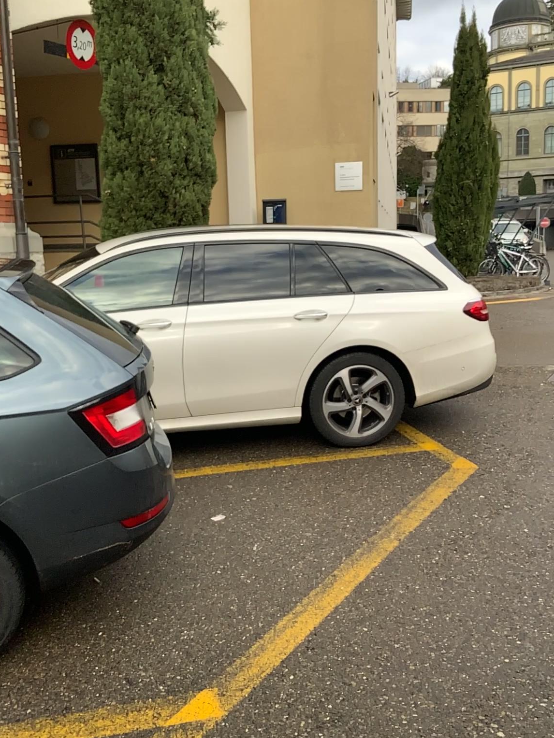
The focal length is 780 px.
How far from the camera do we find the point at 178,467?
4.75 m

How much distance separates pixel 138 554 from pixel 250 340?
1.72 metres

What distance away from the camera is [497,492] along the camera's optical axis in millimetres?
4282

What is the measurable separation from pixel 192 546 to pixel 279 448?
1.39 metres

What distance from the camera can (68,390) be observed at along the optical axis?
2740 millimetres

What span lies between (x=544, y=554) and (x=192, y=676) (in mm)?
1744

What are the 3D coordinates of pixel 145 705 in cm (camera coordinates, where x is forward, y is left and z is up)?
(253, 43, -109)

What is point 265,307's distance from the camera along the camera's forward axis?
195 inches

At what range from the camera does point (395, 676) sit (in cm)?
266

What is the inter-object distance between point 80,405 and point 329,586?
134 cm

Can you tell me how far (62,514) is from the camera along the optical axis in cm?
274

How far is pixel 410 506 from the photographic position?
4.12m

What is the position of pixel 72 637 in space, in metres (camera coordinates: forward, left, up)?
(2.94, 0.77, -1.01)

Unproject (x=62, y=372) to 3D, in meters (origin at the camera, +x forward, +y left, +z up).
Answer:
(2.77, 0.77, -0.01)

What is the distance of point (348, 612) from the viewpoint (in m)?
3.10

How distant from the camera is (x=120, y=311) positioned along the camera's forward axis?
4760 millimetres
